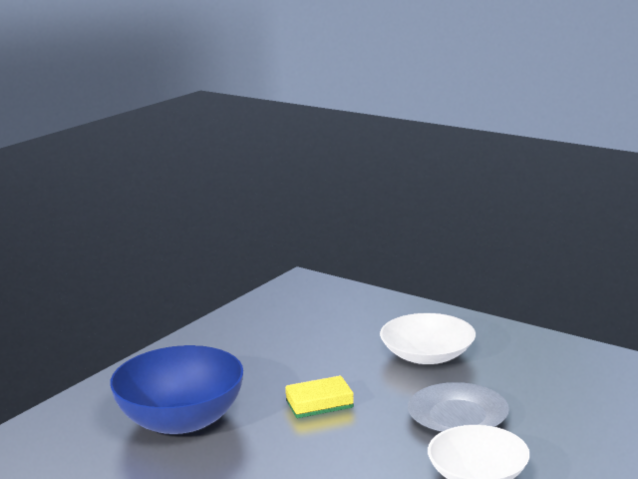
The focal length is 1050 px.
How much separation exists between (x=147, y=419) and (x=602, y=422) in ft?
2.02

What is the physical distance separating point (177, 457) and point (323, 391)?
8.96 inches

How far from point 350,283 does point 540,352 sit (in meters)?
0.41

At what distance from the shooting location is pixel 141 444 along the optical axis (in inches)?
55.85

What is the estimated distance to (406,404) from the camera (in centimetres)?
149.0

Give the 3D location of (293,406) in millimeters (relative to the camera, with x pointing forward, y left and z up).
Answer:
(1471, 36, -235)

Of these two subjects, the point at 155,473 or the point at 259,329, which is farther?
the point at 259,329

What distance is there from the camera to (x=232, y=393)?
1.42m

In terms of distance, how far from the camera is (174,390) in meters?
1.53

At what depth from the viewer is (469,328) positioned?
1638 mm

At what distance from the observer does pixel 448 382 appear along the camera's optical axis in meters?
1.54

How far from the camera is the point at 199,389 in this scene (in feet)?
5.01

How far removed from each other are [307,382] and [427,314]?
0.28 metres

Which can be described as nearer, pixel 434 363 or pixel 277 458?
pixel 277 458

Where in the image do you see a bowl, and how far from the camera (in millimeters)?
(478,453), 1353 millimeters

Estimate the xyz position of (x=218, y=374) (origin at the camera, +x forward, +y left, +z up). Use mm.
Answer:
(1522, 145, -196)

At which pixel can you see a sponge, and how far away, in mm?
(319, 396), 1470 mm

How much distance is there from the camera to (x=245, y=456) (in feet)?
4.53

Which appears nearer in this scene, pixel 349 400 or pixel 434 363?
pixel 349 400
